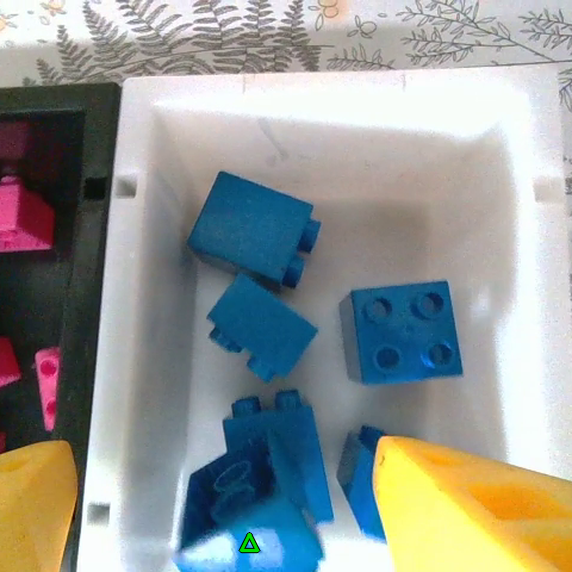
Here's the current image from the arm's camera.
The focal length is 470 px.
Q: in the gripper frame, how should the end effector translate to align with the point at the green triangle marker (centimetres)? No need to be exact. The move is 1 cm right and 4 cm down.
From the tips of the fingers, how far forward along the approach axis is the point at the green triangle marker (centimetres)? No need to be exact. The point at the green triangle marker is 1 cm ahead.
